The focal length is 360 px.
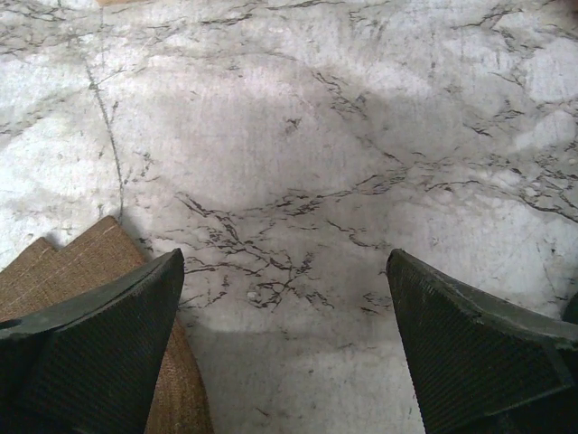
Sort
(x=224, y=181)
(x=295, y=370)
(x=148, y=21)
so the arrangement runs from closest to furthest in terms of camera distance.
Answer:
(x=295, y=370) < (x=224, y=181) < (x=148, y=21)

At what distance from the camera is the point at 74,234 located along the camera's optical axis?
18.2cm

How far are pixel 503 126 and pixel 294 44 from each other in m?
0.13

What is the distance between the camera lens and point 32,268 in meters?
0.17

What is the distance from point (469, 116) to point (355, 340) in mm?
138

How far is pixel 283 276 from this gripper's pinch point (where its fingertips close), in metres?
0.03

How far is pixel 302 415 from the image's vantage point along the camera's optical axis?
16.4cm

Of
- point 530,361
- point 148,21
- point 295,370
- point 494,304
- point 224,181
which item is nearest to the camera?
point 530,361

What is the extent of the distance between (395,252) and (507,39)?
0.16m

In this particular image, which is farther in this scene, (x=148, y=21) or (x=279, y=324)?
(x=148, y=21)

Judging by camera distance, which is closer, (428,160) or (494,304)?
(494,304)

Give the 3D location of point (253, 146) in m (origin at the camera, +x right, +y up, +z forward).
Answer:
(-0.021, 0.039, 0.193)

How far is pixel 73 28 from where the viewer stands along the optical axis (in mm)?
210

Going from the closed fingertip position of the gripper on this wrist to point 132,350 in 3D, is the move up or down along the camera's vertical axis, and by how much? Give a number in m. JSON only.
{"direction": "down", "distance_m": 0.020}

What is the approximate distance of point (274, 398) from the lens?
0.541 feet

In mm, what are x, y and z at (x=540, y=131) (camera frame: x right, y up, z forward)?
(140, 49, 197)

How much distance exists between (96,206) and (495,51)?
0.24 m

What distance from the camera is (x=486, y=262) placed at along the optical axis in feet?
0.59

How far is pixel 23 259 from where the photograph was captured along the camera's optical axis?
176 mm

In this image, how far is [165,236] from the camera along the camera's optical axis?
18.2 centimetres

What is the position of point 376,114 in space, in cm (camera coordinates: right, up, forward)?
(4.8, 5.9, 19.8)

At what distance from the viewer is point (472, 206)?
18.6 cm

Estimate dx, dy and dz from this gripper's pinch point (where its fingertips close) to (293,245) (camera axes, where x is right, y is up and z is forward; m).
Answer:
(0.007, 0.005, 0.032)

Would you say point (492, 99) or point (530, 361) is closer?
point (530, 361)

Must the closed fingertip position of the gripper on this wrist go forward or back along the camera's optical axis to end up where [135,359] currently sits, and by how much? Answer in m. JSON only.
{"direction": "back", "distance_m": 0.045}

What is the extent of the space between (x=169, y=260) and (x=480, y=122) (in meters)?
0.18

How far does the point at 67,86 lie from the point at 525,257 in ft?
0.88
